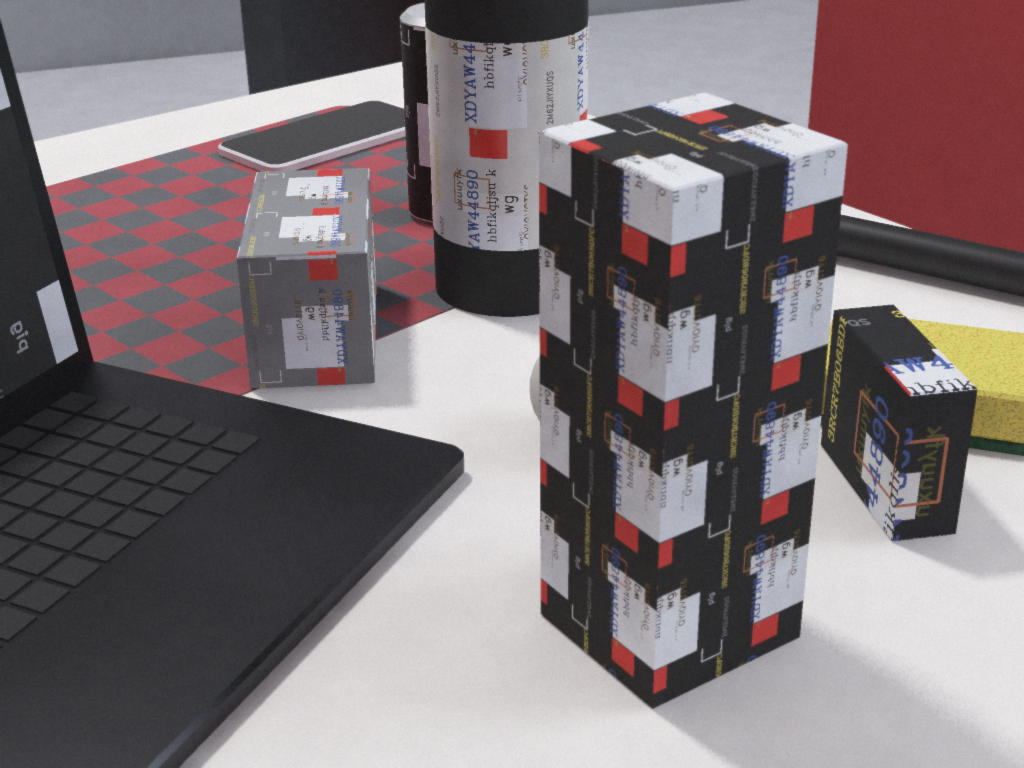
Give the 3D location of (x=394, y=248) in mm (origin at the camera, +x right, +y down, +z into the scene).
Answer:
(-73, -84, 929)

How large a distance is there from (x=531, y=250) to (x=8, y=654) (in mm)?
376

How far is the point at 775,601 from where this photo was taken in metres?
0.56

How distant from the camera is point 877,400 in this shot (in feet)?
2.08

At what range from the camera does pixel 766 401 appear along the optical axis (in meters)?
0.51

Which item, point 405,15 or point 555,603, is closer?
point 555,603

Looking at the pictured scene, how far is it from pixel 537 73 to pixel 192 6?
3.11 metres

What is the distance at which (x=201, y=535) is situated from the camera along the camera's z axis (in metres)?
0.62

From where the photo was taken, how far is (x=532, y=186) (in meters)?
0.80

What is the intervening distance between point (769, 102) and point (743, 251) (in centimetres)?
295.7

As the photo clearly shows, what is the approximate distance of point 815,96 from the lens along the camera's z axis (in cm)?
227.0

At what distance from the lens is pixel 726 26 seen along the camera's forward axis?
3927mm

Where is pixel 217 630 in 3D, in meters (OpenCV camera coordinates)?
(-0.112, 0.093, 0.565)

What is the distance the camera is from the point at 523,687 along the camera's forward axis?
55.3cm

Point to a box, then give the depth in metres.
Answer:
[897,421], 0.617 metres

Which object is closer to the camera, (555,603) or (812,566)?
(555,603)

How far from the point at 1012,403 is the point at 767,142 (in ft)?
0.87

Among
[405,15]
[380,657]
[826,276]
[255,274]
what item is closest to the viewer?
[826,276]
